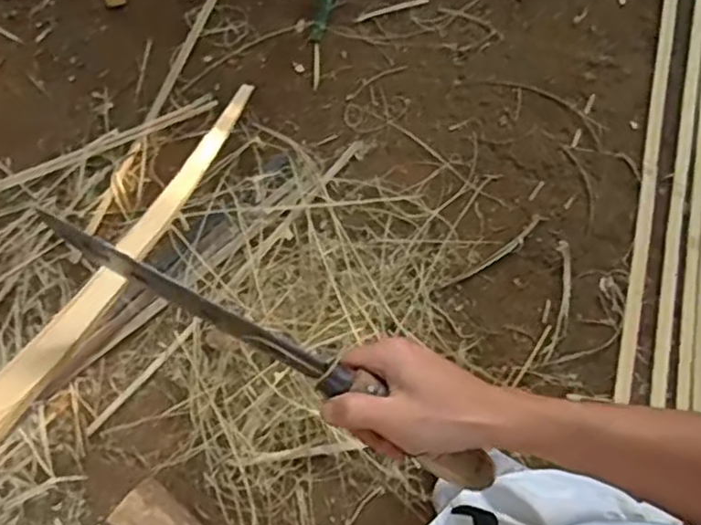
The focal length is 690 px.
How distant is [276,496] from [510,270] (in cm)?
71.0

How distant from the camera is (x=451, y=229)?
160.0cm

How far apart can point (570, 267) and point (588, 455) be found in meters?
1.144

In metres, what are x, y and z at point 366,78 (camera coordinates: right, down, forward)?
(0.042, -0.469, 1.764)

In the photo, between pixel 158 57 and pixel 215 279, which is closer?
pixel 215 279

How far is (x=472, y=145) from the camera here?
1677 millimetres

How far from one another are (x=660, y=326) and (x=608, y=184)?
0.348 metres

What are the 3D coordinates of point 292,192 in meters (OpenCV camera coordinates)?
(-0.138, -0.169, 1.665)

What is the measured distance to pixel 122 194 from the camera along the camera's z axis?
1706 mm

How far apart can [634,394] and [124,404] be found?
3.658 feet

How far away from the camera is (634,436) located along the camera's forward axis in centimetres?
44.9

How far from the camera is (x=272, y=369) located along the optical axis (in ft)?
4.950

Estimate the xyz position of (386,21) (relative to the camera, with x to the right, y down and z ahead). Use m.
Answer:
(0.096, -0.644, 1.845)

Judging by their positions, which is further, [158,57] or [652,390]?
[158,57]

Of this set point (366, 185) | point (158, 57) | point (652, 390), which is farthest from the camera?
point (158, 57)

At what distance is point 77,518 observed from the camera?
4.864 feet

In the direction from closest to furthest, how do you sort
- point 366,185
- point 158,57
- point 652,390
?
point 652,390, point 366,185, point 158,57

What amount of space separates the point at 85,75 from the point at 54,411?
2.892ft

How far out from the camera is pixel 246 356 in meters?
1.527

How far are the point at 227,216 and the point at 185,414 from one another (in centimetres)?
46.1

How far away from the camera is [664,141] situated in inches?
64.08

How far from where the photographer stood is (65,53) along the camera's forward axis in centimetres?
188.5

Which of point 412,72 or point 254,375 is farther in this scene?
point 412,72
